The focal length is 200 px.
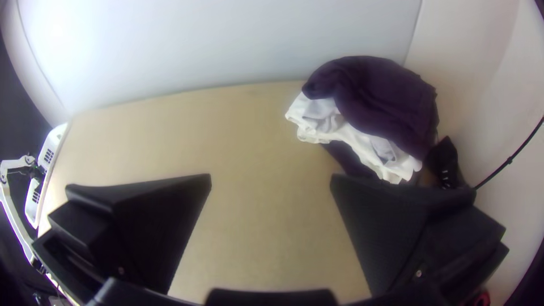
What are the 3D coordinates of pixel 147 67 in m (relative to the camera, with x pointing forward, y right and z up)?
(0.570, -0.452, 0.224)

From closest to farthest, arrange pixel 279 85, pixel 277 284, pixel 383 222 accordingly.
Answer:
pixel 383 222, pixel 277 284, pixel 279 85

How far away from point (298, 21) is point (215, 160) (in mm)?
449

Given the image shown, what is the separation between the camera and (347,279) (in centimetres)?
24.5

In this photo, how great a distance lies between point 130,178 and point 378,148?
55.0 centimetres

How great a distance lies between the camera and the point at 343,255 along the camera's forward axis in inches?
10.83

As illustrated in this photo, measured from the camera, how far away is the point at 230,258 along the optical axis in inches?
11.19

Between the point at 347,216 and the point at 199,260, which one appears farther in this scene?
the point at 199,260

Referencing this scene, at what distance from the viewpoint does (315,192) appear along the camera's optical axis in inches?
14.00

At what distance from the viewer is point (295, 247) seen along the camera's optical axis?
29.3cm

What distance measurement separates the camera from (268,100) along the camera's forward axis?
1.709 ft

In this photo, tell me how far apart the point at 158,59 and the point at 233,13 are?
30.5 centimetres

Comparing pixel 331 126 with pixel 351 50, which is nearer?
pixel 331 126

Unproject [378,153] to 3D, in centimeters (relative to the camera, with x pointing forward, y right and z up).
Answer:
(28.1, 17.2, -3.8)

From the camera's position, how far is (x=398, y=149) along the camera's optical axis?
248 mm

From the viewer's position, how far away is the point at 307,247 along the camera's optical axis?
11.46 inches

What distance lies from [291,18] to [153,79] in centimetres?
52.8

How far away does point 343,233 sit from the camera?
0.985 ft

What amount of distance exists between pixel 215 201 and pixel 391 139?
1.087 feet

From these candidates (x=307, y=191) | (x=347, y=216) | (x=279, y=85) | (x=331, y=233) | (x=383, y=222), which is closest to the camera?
(x=383, y=222)

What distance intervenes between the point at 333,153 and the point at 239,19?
440mm

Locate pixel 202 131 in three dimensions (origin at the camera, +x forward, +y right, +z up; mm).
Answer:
(465, -176, -5)

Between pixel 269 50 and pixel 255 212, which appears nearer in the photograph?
pixel 255 212
